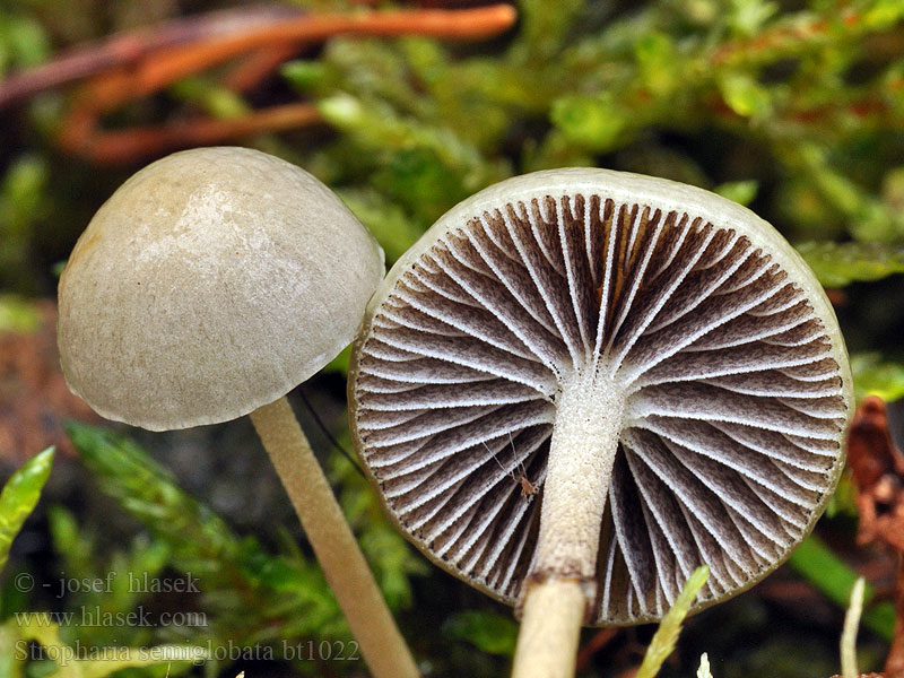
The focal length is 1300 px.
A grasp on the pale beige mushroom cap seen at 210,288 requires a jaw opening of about 0.6 inches.
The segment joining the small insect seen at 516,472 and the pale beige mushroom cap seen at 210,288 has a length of 0.8 inches.
